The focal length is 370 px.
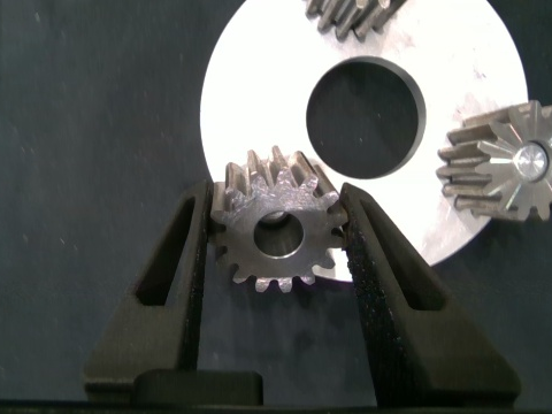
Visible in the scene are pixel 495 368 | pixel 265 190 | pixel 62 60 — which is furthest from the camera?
pixel 62 60

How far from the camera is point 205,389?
0.06m

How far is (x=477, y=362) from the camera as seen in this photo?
0.07 m

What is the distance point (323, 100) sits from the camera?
0.17m

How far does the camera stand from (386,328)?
82mm

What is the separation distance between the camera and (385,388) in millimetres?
83

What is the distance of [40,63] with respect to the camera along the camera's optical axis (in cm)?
15.2

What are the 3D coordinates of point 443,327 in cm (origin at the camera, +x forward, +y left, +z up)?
(7.6, -3.3, -2.4)

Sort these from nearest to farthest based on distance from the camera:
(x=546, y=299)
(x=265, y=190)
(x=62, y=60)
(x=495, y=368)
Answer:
(x=495, y=368) → (x=265, y=190) → (x=62, y=60) → (x=546, y=299)

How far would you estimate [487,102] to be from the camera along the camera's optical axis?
172 millimetres

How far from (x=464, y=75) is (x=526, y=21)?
0.04 m

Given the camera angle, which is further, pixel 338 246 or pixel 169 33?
pixel 169 33

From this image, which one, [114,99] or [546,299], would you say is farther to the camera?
[546,299]

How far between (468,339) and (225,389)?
0.155ft

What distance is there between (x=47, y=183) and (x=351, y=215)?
0.427 ft

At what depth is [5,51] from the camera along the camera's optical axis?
14.9 cm

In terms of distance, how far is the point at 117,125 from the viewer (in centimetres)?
15.7

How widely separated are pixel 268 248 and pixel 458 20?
133 millimetres

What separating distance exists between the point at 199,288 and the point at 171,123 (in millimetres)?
92

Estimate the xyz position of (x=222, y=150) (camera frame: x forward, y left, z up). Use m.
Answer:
(0.159, 0.023, 0.024)

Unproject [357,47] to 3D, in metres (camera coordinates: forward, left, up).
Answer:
(0.160, -0.034, 0.067)

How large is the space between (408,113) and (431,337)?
12.2 centimetres
